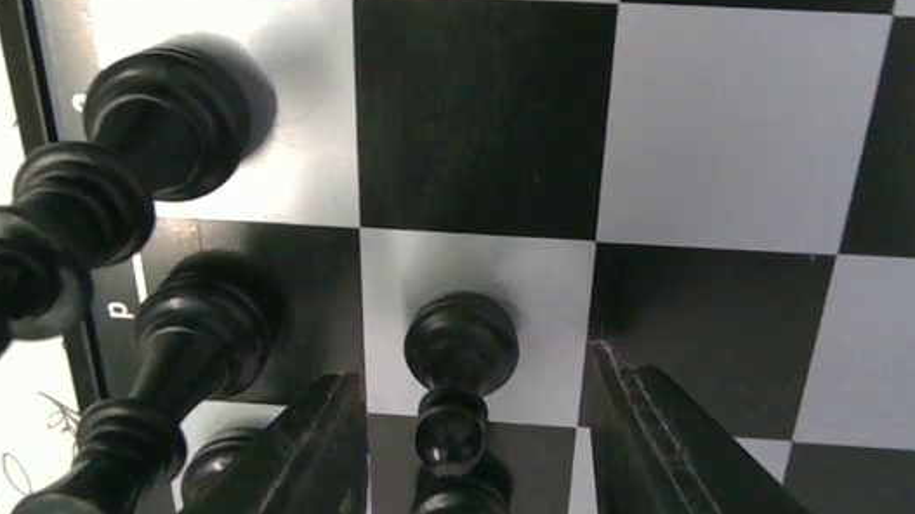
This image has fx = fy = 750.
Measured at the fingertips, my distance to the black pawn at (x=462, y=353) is 9 millimetres.
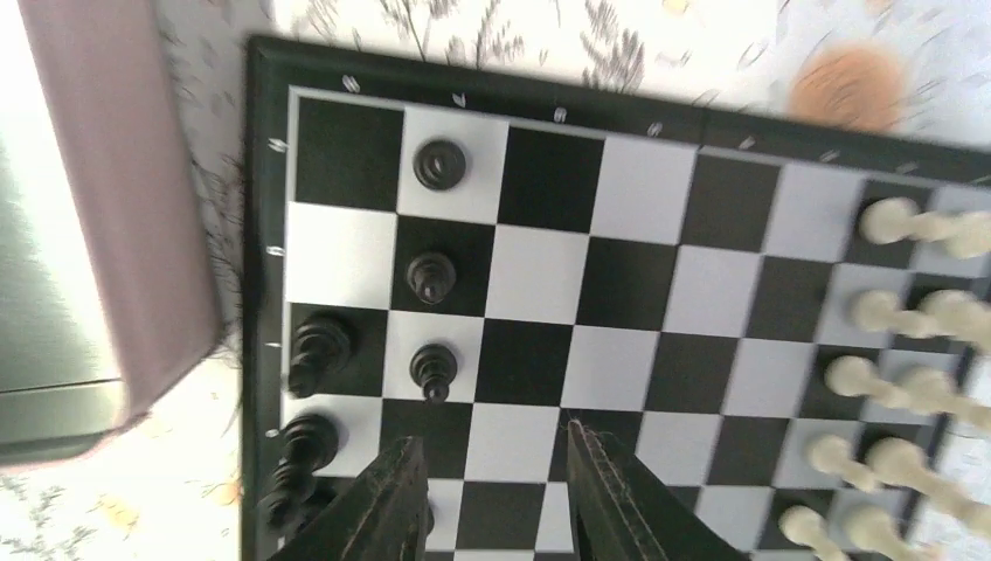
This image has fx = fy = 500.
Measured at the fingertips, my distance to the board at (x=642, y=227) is 103 millimetres.
